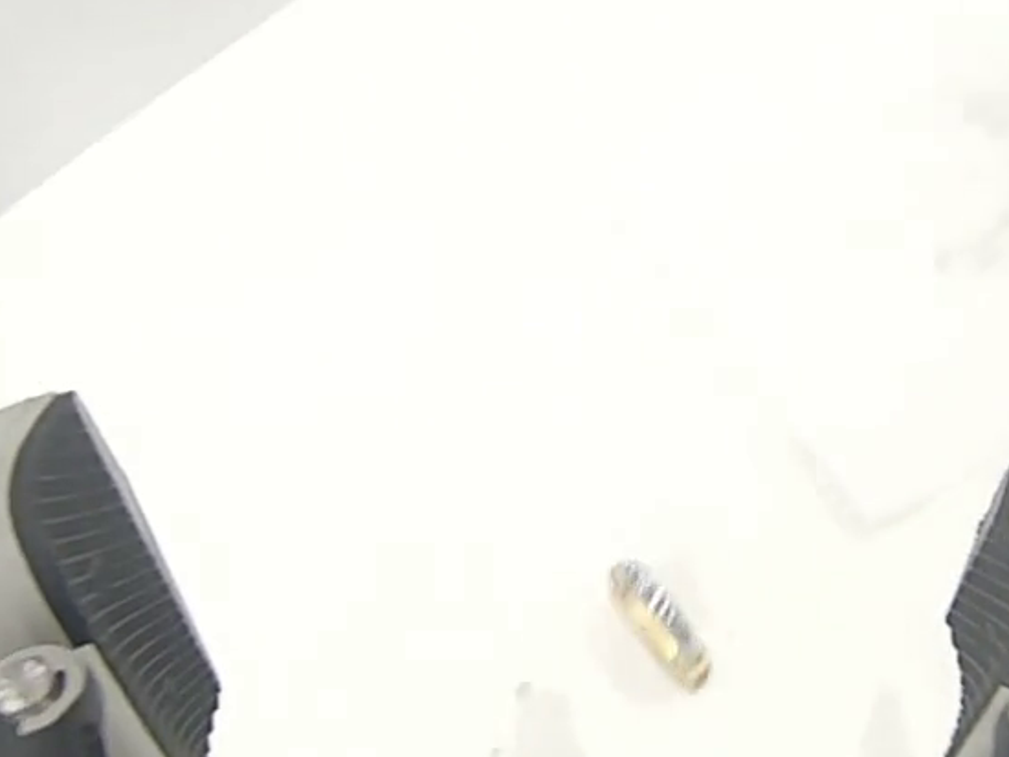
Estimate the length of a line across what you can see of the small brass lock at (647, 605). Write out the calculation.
True size: about 5.0 cm
Endpoints: (616, 564), (703, 680)
Apparent size = sqrt((703 - 616)^2 + (680 - 564)^2) = 145 px
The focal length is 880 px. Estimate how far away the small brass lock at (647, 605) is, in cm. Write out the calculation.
Depth = focal length * true size / apparent size = 880 * 5.0 / 145 = 30.3 cm
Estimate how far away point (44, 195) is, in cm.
41.6
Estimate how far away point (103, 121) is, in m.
1.441
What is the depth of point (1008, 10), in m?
0.396
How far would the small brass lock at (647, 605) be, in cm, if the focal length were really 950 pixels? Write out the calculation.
Depth = focal length * true size / apparent size = 950 * 5.0 / 145 = 32.8 cm
